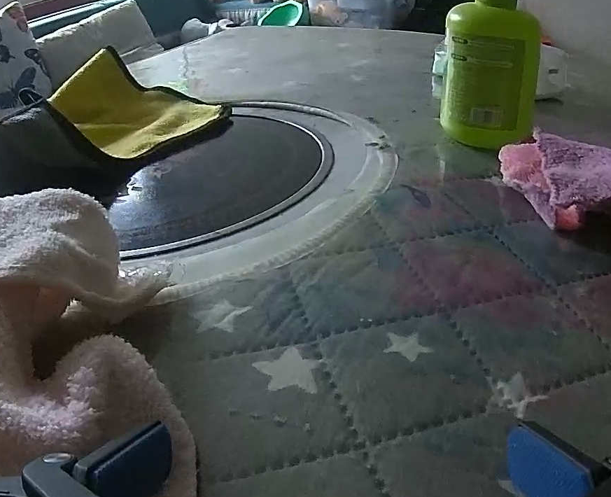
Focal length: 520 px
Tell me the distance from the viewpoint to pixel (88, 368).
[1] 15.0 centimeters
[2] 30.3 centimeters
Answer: [1] 15.0 centimeters
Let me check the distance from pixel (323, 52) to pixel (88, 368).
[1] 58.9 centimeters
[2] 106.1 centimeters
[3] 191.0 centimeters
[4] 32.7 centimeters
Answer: [1] 58.9 centimeters
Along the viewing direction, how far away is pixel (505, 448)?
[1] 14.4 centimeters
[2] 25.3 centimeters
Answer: [1] 14.4 centimeters
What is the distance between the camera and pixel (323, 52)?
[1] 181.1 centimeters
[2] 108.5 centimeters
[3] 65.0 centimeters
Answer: [3] 65.0 centimeters
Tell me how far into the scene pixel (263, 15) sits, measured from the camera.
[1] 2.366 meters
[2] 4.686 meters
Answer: [1] 2.366 meters
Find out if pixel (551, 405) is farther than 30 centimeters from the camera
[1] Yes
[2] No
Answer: [2] No
